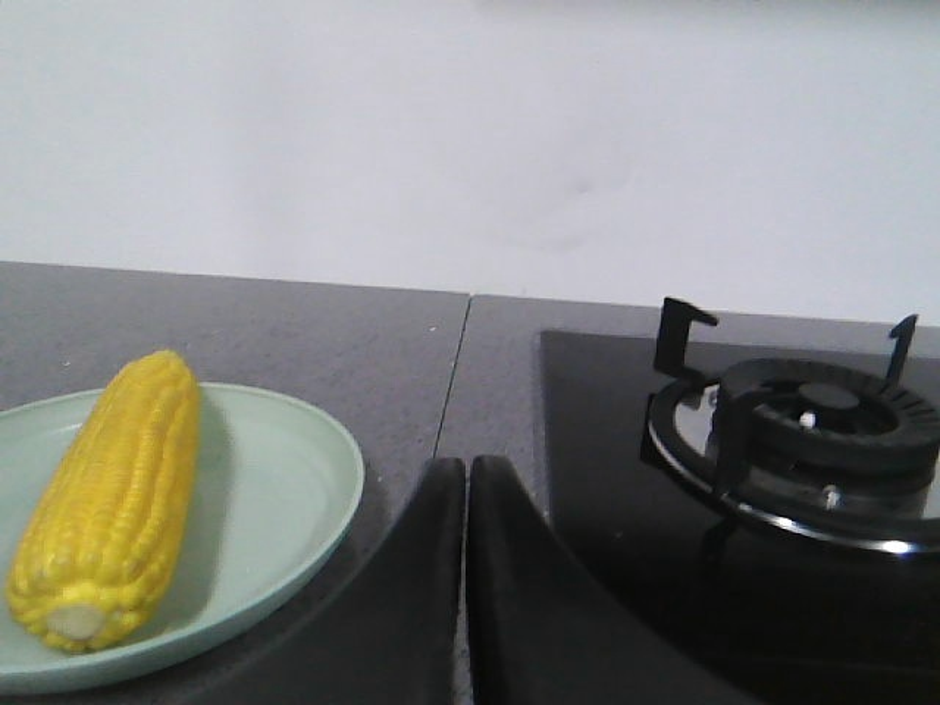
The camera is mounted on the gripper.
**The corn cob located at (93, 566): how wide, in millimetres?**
My estimate is 53 mm.

